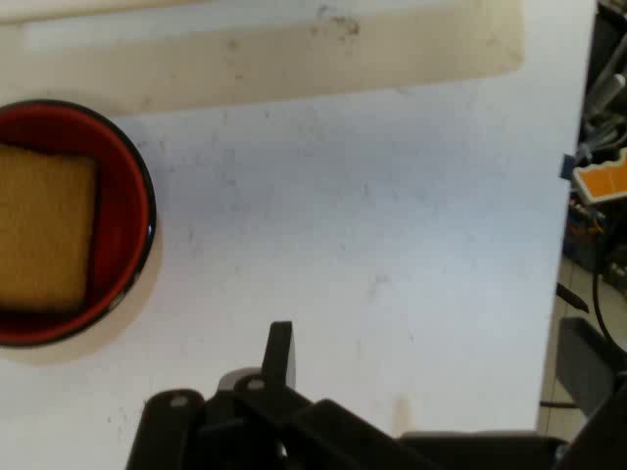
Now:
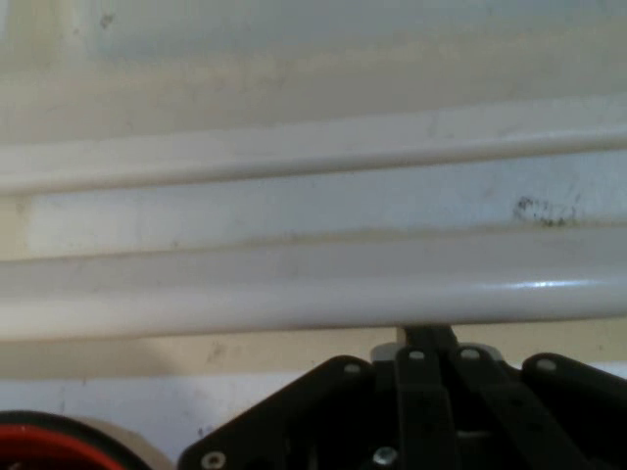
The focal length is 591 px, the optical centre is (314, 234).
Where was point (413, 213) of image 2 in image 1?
[262, 15]
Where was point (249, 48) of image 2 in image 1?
out of view
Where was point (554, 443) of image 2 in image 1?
on the gripper
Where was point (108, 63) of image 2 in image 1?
out of view
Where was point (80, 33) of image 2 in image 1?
out of view
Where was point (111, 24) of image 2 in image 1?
out of view
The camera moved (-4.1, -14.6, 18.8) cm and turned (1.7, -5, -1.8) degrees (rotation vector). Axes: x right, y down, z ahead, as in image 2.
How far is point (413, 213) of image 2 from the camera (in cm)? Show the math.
Same point in image 1: (262, 15)
Lens distortion: small
Corrected for the turn = (262, 15) rotated by (-1.7, 5, 1.8) degrees = (321, 35)
Shift in y = 35 - 213 = -178 px
Pixels from centre = 35 - 234 = -199 px
Depth = (focal length * move down - pixels from centre * move ahead) / shift = (591 * (-14.6) - (-199) * 18.8) / (-178) = (-8628.6 - (-3741.2)) / (-178) = -4887.4 / (-178) = 27.5 cm
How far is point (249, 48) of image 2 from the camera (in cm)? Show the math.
Same point in image 1: out of view, so can't triangulate
Depth by eye ~ 31.1 cm
